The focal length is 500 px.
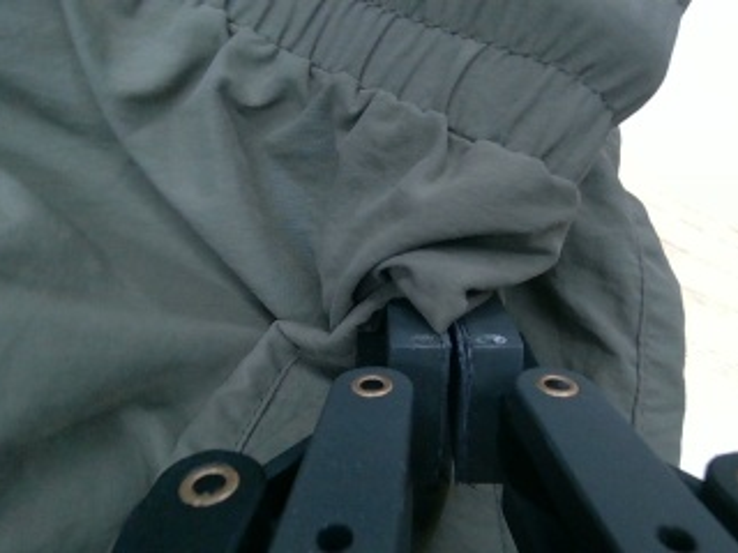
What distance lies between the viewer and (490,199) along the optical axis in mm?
86

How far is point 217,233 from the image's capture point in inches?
5.08

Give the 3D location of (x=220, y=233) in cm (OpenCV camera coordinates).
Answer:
(-3.7, -1.1, 12.9)

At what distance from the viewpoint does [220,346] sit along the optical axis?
0.443 feet

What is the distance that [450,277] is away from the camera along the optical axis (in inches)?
3.33

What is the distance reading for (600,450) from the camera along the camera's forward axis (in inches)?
2.21

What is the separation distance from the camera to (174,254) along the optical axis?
0.473 ft

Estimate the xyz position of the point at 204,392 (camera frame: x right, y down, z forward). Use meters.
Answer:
(-0.043, 0.031, 0.134)

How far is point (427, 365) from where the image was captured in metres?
0.079

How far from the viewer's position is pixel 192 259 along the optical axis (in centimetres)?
14.3

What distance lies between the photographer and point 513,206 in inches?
3.37
